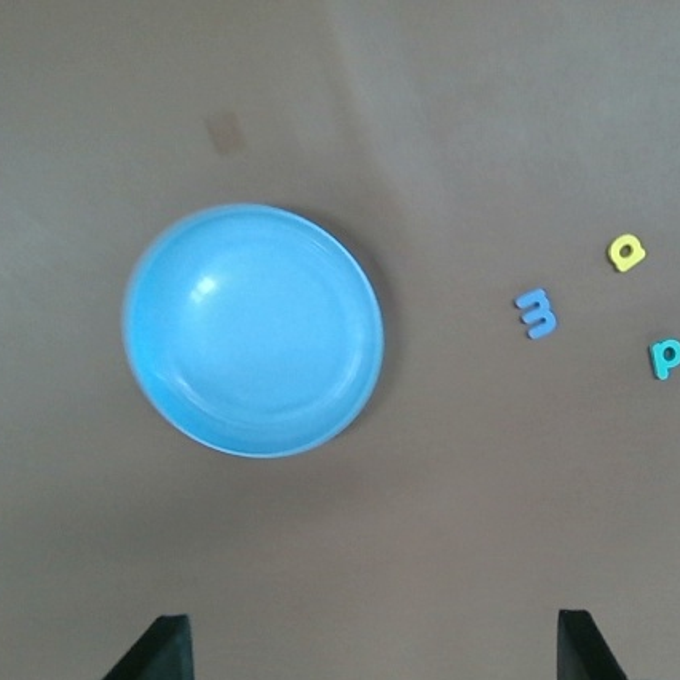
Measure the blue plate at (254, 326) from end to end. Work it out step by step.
Actual size: about 20.1 cm
Edge pixels: (159, 237), (346, 425)
Size in pixels = sqrt((346 - 159)^2 + (425 - 237)^2) = 265 px
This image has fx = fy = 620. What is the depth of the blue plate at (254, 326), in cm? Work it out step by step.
Distance = focal length * actual size / size in pixels = 620 * 20.1 / 265 = 47.0 cm
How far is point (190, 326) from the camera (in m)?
0.496
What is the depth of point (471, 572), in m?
0.564
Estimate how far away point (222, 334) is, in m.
0.498
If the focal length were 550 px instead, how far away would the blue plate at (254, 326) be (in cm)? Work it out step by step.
Distance = focal length * actual size / size in pixels = 550 * 20.1 / 265 = 41.7 cm
